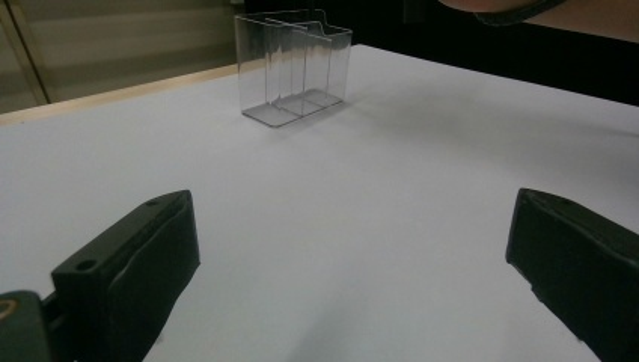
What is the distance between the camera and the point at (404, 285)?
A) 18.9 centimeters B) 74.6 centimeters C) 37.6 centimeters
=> A) 18.9 centimeters
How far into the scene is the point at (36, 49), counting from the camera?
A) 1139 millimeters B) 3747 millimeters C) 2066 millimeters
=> A) 1139 millimeters
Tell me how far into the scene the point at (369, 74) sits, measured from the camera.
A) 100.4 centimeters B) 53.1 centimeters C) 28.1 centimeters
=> B) 53.1 centimeters
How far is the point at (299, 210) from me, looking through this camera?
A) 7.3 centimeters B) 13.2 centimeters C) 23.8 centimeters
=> C) 23.8 centimeters
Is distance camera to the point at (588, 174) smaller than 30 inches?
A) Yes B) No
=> A) Yes
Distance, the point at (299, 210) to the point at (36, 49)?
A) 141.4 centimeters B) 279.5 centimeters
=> A) 141.4 centimeters
